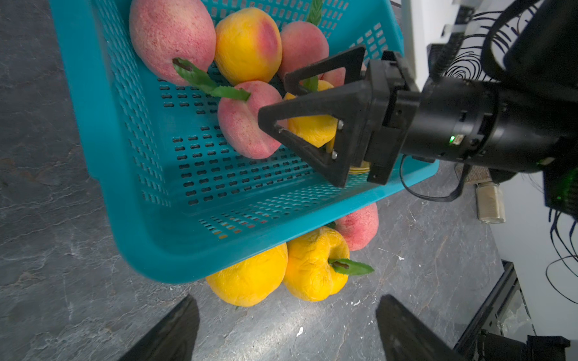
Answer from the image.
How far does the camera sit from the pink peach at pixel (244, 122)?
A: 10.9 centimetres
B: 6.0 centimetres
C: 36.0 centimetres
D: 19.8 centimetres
D

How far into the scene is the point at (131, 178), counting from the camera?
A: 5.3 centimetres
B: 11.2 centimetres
B

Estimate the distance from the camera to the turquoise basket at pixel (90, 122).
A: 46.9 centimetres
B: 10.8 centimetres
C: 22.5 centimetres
B

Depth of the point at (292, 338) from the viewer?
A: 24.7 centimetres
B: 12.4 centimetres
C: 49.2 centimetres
A

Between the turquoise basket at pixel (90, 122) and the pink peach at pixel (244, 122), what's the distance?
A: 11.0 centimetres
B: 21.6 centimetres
A

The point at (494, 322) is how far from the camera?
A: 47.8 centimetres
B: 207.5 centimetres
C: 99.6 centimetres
A

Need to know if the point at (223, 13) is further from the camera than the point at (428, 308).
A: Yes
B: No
B

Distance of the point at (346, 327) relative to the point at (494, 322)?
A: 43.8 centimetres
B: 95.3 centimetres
A

